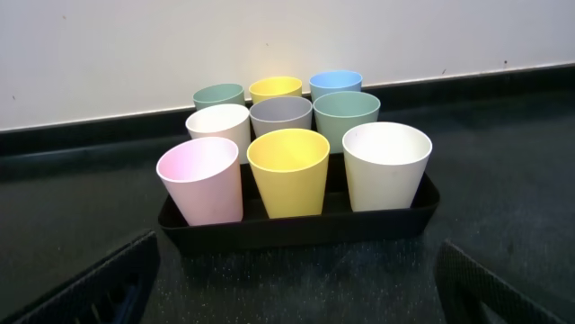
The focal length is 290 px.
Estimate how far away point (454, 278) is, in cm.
8.7
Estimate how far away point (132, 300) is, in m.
0.086
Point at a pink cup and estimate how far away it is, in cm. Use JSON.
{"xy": [199, 166], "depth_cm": 29.8}
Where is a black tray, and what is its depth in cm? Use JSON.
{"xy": [342, 225], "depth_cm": 26.8}
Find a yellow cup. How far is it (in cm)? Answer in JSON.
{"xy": [288, 152], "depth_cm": 30.5}
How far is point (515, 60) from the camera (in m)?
0.472
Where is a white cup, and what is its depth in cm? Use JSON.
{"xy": [386, 147], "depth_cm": 28.2}
